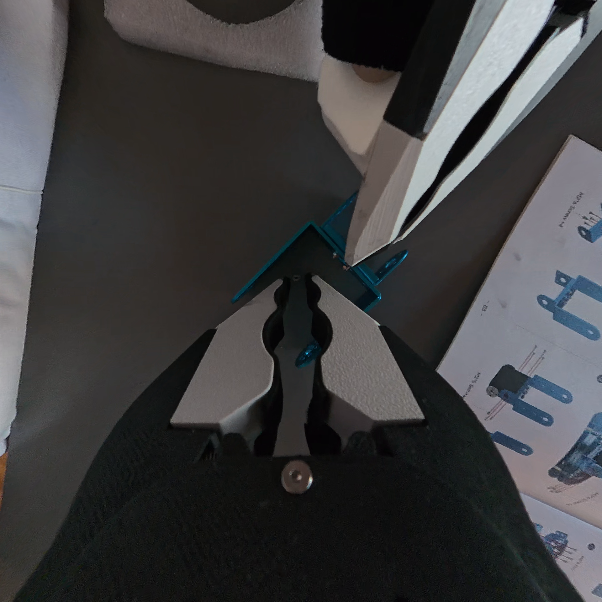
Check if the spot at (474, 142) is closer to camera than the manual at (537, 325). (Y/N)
Y
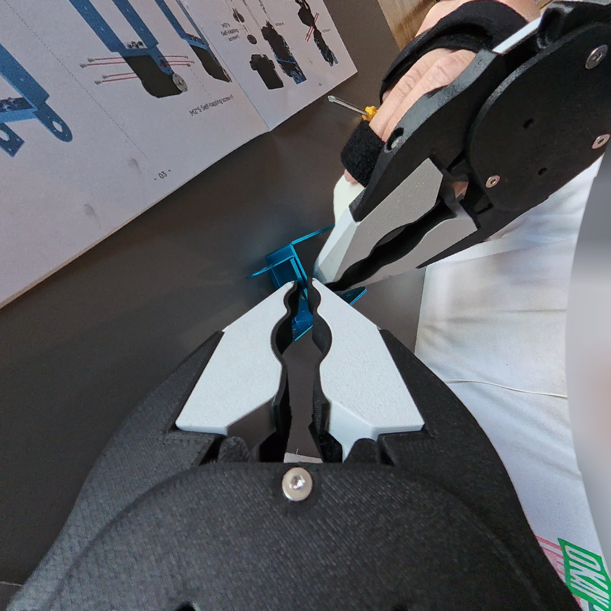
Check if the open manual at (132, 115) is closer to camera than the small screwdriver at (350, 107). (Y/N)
Y
